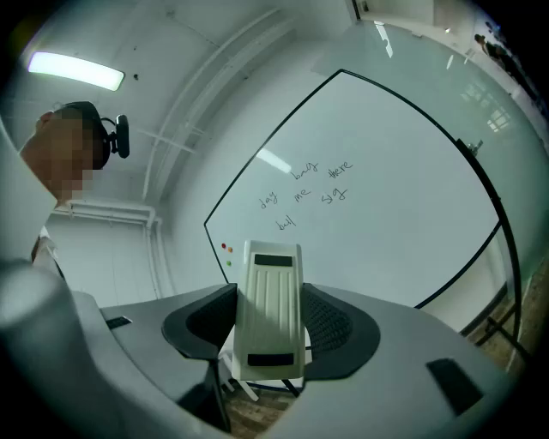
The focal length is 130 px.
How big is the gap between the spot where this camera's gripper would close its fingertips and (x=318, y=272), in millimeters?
375

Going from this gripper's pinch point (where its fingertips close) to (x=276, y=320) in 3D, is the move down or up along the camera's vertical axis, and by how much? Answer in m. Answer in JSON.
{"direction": "down", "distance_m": 0.030}

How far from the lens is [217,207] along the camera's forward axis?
29.13 inches

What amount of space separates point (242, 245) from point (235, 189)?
29.6 cm

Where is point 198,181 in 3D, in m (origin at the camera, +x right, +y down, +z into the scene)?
(-0.951, -0.485, 1.466)

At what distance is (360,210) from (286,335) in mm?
394

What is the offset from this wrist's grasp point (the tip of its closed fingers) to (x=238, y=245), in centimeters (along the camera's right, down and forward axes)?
(-17.6, 7.9, 53.2)

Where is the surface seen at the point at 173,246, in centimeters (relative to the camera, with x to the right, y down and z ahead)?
(-162.8, 43.7, 177.6)

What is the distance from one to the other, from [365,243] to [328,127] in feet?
1.418

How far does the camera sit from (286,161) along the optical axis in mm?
500

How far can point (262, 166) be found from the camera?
22.32 inches

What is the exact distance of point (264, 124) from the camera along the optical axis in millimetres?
1016

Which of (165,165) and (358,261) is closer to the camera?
(358,261)

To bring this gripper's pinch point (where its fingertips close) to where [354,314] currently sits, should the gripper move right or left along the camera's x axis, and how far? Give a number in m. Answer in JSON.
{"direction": "right", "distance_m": 0.050}

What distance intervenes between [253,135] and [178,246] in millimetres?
1798

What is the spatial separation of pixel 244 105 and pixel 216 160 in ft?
2.498

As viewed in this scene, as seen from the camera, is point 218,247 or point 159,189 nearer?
point 218,247

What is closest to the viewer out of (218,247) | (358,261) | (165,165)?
(358,261)

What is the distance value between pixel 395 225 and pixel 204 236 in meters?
1.484

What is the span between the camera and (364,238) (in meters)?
0.347

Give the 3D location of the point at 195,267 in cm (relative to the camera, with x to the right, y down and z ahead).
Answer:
(-94.5, 57.0, 136.4)

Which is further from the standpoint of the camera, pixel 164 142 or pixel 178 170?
pixel 178 170

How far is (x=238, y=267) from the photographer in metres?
0.637

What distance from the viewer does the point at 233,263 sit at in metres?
0.653

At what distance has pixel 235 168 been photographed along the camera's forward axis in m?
1.132

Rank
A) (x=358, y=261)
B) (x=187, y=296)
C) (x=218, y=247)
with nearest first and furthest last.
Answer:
(x=187, y=296) < (x=358, y=261) < (x=218, y=247)

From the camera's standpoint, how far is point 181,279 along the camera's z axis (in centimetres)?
159.3
